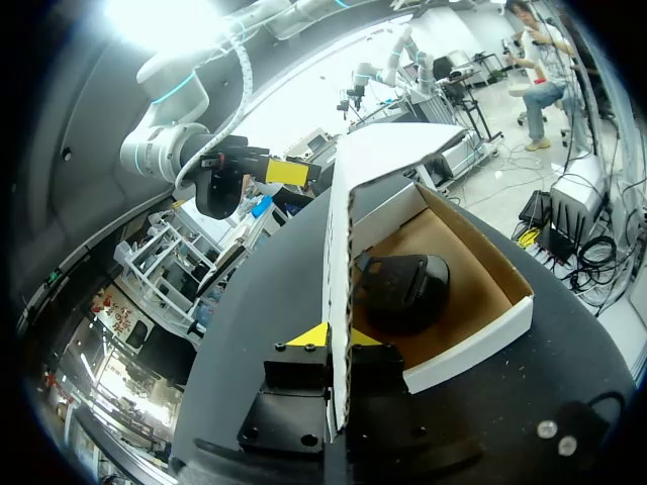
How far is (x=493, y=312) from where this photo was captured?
0.12 m

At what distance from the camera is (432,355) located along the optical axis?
0.14 m

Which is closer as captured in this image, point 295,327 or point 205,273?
point 295,327

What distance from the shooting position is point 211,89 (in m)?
2.79

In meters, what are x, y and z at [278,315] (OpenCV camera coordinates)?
(-0.091, 0.110, 0.338)

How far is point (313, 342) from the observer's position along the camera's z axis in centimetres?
8.8

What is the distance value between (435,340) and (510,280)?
0.244 feet

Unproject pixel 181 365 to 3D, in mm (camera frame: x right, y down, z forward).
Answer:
(-1253, 956, 1237)

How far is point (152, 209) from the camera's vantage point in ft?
10.16

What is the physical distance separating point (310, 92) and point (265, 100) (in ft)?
3.21

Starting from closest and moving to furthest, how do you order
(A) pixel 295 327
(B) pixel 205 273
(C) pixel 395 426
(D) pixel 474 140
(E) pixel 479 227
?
(C) pixel 395 426, (E) pixel 479 227, (A) pixel 295 327, (D) pixel 474 140, (B) pixel 205 273

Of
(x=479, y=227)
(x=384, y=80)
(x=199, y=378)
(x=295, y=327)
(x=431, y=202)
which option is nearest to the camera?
(x=479, y=227)

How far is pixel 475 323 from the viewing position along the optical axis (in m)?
0.13

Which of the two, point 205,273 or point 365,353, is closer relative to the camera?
point 365,353

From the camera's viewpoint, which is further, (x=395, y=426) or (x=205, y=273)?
(x=205, y=273)

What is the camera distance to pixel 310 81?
3388 mm

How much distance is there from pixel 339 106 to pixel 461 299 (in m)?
2.08

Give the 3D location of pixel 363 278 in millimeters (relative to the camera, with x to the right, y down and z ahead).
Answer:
(35, 33, 245)

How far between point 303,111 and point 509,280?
4.71 meters

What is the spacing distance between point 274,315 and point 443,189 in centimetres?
155.2

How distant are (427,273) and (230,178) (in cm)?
24.7

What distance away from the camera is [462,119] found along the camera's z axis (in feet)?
5.46

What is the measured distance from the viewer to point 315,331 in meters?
0.10
